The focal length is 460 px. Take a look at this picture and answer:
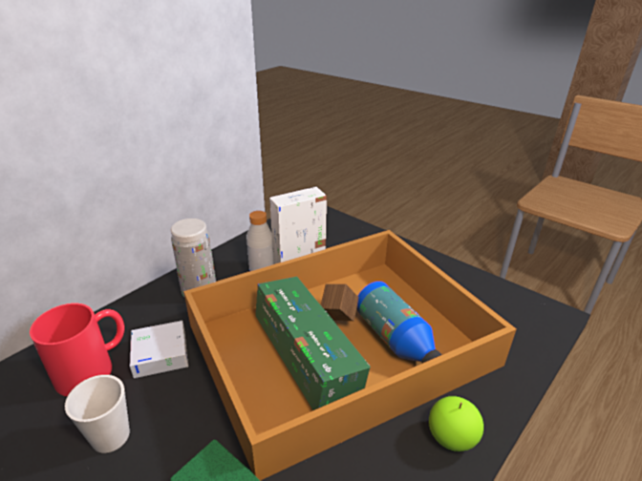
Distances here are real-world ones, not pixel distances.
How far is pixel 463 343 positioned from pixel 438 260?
23.0cm

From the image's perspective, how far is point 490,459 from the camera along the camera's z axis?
0.579 meters

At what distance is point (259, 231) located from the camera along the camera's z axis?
79.8cm

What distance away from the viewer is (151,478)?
540 mm

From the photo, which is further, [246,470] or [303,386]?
[303,386]

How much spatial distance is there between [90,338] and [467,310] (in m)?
0.562

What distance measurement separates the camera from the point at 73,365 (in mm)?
605

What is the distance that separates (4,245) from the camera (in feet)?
2.613

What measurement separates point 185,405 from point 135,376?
98 millimetres

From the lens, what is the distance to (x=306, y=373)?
61.7 cm

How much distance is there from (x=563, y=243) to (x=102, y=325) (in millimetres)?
2584

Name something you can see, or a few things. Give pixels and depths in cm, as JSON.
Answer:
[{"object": "block", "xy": [339, 302], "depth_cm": 70.4}, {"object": "bottle", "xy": [259, 241], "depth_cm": 80.2}, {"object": "mug", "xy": [76, 350], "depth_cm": 59.8}]

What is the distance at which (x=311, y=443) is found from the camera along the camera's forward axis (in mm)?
558

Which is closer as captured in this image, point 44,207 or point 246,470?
point 246,470

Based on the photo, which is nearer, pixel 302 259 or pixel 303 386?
pixel 303 386

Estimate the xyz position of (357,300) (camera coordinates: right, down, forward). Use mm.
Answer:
(59, 97, 748)

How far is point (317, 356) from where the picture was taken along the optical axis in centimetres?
61.0

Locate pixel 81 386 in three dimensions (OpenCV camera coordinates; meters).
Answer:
(-0.303, 0.185, 0.558)
